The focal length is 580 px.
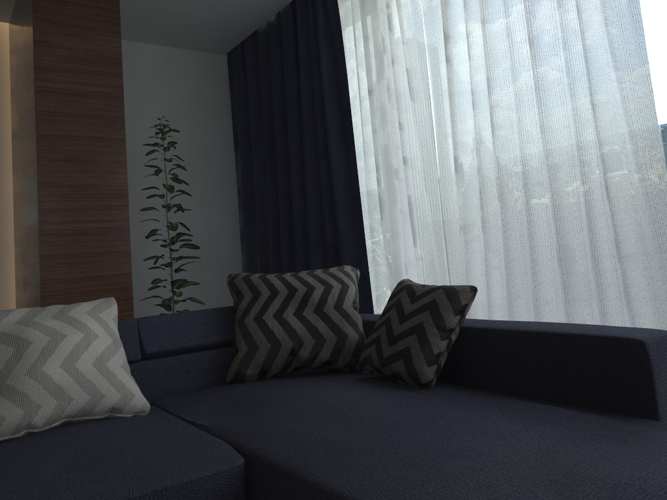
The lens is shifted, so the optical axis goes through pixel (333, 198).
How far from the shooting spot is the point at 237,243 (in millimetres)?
4687

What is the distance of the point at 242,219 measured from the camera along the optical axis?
4.63m

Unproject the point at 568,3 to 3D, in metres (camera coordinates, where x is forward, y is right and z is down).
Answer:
(2.38, 0.97, -0.81)

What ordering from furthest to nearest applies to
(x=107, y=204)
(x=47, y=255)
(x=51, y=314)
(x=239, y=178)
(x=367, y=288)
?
(x=239, y=178)
(x=367, y=288)
(x=107, y=204)
(x=47, y=255)
(x=51, y=314)

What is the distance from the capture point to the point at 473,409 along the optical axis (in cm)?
159

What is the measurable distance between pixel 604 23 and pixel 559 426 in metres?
1.60

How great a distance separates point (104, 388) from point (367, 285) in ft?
5.96

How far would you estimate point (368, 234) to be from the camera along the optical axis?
11.5 ft

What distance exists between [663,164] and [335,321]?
1.35 metres

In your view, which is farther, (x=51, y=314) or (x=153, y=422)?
(x=51, y=314)

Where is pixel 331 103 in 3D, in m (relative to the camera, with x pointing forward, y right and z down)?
(3.64, -0.01, -0.60)

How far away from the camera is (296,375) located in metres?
2.31

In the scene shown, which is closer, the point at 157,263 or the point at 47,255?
the point at 47,255

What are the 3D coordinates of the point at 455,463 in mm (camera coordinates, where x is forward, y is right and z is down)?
(1214, 258, 560)

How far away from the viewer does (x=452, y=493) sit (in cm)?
109

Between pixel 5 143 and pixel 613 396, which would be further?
pixel 5 143

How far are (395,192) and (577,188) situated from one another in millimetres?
1129

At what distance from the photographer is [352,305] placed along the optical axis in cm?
239

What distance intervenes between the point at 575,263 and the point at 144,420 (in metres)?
1.73

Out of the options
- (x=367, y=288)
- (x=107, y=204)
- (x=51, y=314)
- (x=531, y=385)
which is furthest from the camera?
(x=367, y=288)

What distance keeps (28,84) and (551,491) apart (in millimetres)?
3178

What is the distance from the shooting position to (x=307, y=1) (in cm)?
387

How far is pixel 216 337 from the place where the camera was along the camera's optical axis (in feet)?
7.80
